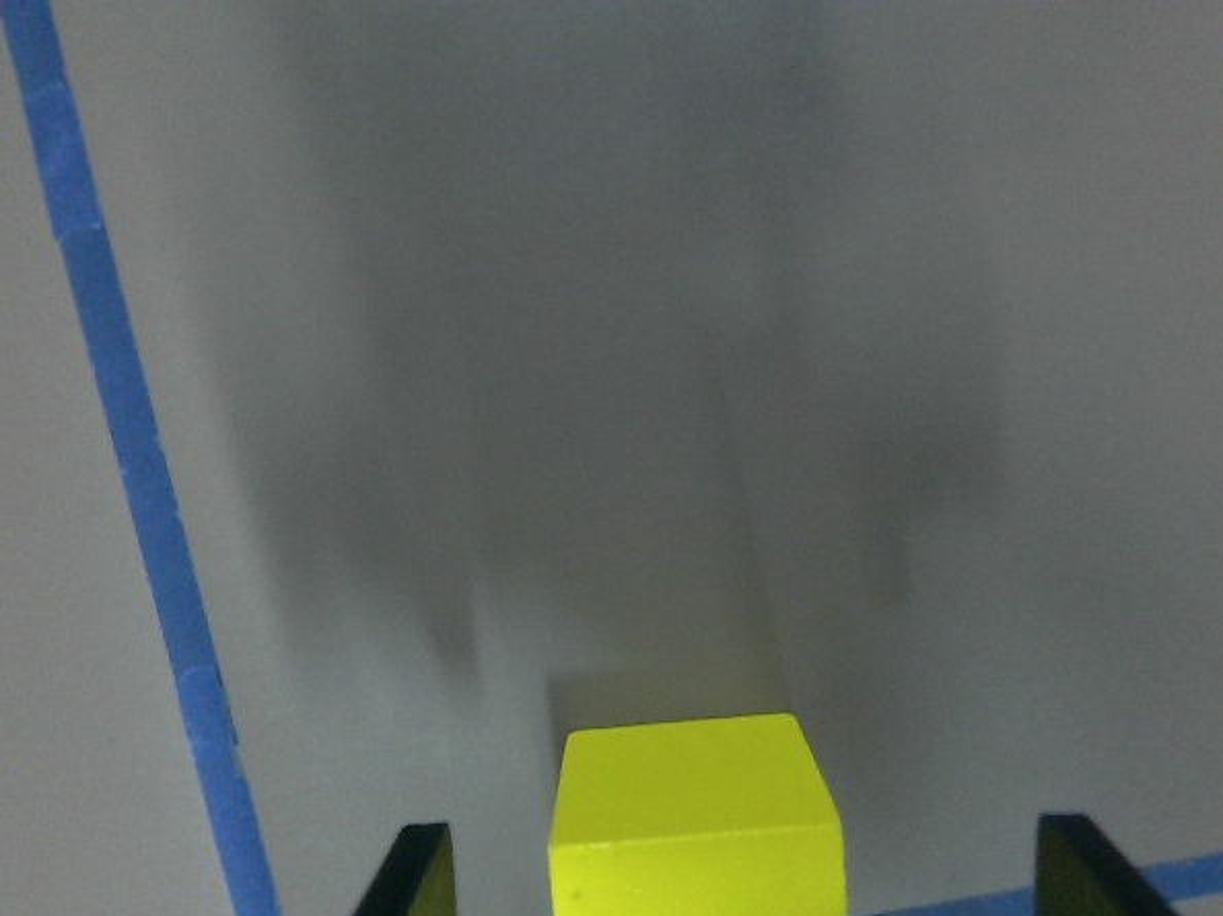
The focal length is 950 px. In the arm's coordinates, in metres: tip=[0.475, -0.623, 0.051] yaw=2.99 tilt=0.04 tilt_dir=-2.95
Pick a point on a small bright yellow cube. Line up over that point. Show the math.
Small bright yellow cube: at (703, 857)
Spot straight below the gripper: (738, 840)
Offset right in the image: about -0.007 m
Offset up in the image: about -0.002 m
Image right, in the arm's axes = (cos(yaw), sin(yaw)) = (cos(2.99), sin(2.99)) = (-0.989, 0.151)
Image up, in the arm's axes = (-sin(yaw), cos(yaw)) = (-0.151, -0.989)
Move = offset right * image right + offset up * image up = -0.007 * (-0.989, 0.151) + (-0.002) * (-0.151, -0.989) = (0.007, 0.001) m
Target = tip + move = (0.475, -0.623) + (0.007, 0.001) = (0.482, -0.622) m
Distance to move = sqrt(0.007^2 + 0.001^2) = 0.007 m
Lined up before moving (within 0.02 m)? 0.007 < 0.02, so yes
